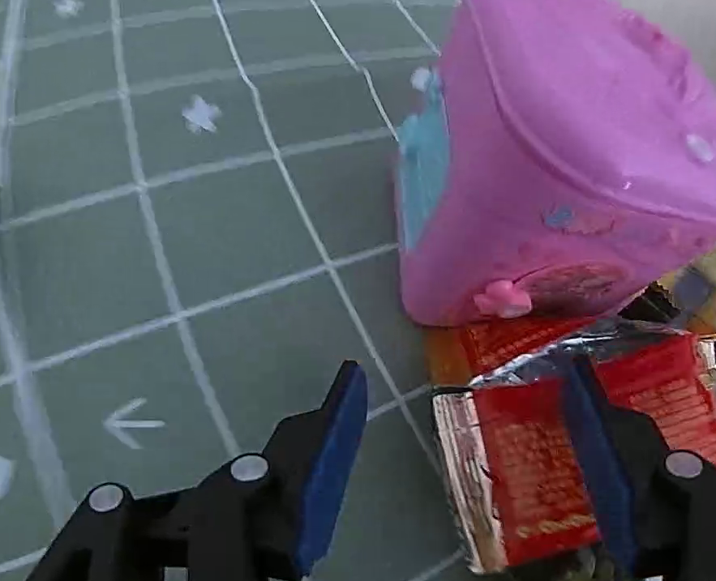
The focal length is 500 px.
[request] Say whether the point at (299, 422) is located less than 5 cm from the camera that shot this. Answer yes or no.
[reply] No
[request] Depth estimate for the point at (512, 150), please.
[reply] Estimated at 8.7 cm.
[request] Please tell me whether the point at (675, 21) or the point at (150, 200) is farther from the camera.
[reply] The point at (675, 21) is deeper.
